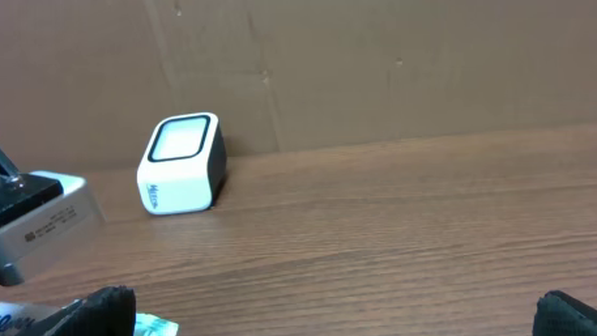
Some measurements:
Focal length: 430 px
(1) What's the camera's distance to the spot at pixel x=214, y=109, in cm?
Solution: About 65.0 cm.
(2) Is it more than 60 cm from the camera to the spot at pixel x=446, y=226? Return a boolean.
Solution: False
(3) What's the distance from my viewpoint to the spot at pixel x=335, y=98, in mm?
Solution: About 610 mm.
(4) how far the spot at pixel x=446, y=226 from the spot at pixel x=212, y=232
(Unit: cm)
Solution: About 25.6 cm.
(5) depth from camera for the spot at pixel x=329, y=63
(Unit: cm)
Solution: About 58.8 cm.
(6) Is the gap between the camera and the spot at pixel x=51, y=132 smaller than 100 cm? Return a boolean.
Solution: True
